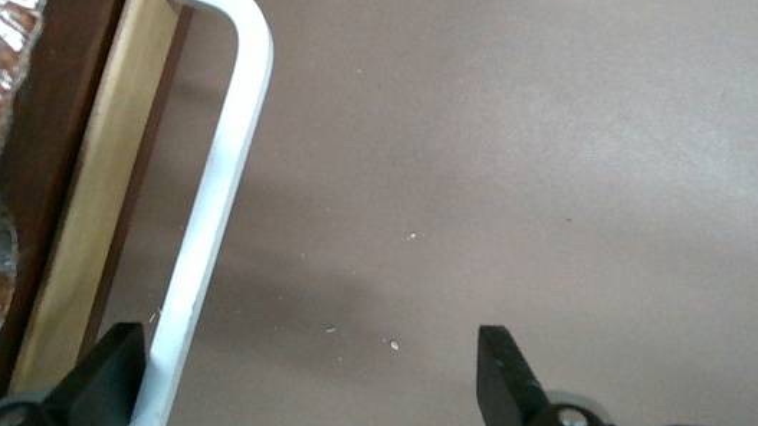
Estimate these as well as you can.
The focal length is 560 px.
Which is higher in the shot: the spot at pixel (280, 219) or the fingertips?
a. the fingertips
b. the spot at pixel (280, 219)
b.
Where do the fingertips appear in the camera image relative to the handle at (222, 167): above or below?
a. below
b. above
a.
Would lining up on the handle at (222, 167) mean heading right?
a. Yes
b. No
b.
